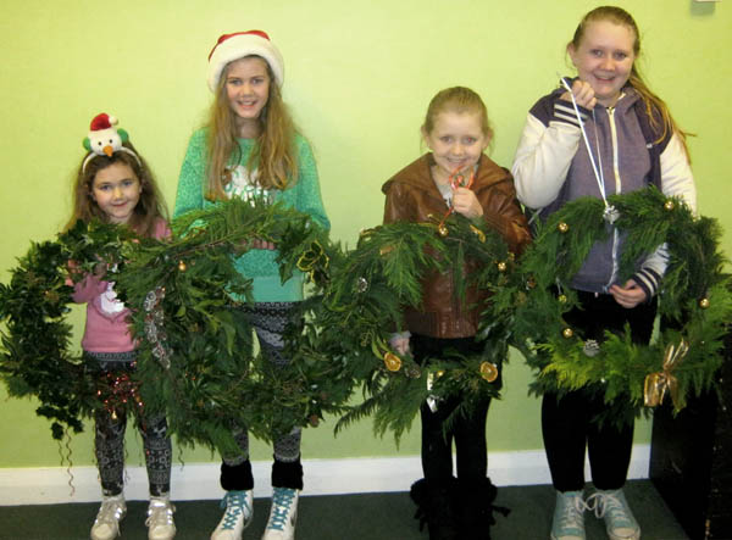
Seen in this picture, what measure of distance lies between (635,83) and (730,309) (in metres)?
0.75

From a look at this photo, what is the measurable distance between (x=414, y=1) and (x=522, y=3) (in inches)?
14.5

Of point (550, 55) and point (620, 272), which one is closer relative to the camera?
point (620, 272)

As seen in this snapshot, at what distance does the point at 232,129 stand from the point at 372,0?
26.0 inches

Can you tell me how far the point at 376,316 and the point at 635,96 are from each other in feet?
3.30

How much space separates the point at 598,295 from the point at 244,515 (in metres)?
1.37

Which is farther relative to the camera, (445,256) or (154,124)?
(154,124)

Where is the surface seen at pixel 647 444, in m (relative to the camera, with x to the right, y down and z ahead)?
(1.09, 0.67, 2.70)

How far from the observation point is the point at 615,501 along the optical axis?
7.66 ft

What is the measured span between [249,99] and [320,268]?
0.60m

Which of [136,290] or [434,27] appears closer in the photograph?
[136,290]

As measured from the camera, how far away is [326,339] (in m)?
1.95

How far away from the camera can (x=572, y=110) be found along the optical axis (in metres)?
1.99

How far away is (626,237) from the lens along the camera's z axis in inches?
77.4

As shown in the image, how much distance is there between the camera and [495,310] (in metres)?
1.88

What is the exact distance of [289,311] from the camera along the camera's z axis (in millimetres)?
2191

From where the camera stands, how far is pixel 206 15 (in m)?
2.31

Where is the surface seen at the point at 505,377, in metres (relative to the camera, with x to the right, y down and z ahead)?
(0.53, 0.41, 2.65)

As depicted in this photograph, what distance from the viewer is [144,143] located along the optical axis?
2412mm

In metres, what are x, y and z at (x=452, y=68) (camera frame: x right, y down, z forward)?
(0.29, -0.69, 2.39)

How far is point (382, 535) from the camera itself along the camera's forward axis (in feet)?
7.86
